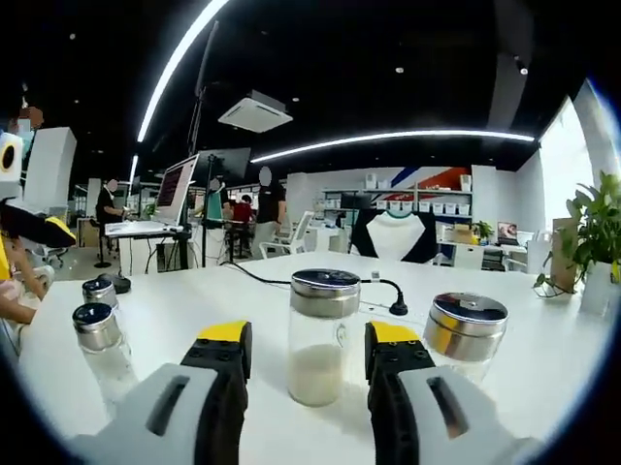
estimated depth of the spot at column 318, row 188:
601.2 cm
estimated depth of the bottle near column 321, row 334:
13.3 cm
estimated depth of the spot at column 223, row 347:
7.4 cm
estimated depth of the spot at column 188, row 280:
44.5 cm
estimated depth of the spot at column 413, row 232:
96.7 cm
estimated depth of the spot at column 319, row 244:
346.1 cm
